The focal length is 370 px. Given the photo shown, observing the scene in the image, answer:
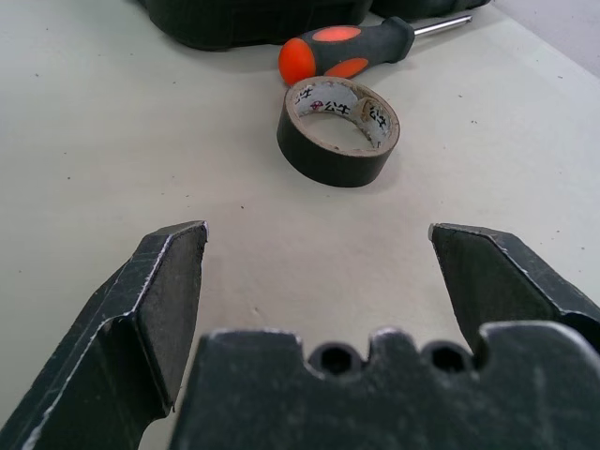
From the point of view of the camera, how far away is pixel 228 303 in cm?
11.4

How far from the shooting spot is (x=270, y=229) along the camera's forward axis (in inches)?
5.30

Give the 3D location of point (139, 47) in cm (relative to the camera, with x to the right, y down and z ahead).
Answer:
(-7.5, -8.3, 17.8)

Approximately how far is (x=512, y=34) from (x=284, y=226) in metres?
0.277

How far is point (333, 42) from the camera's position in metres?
0.177

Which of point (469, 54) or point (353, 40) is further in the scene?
point (469, 54)

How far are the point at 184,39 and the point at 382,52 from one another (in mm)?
106

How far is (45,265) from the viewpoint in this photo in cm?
10.8

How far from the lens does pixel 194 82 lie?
17.2cm

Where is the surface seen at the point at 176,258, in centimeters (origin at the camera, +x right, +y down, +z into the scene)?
(-2.5, 0.8, 7.7)

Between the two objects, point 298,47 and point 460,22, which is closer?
point 298,47

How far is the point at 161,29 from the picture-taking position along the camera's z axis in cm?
18.8

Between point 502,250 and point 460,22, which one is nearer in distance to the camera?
point 502,250

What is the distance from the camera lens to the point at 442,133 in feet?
0.645

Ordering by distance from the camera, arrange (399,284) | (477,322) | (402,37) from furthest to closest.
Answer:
(402,37) → (399,284) → (477,322)

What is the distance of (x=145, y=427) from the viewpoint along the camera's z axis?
6.6 centimetres

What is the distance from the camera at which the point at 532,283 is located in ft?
0.213

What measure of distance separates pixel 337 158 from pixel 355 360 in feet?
0.328

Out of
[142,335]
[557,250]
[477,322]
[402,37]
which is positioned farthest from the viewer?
[402,37]

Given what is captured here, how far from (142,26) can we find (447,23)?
20.2 centimetres

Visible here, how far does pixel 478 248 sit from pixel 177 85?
0.474ft

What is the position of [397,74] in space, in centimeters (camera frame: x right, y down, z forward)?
(6.0, -8.5, 21.8)

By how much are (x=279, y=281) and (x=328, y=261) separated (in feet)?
0.066
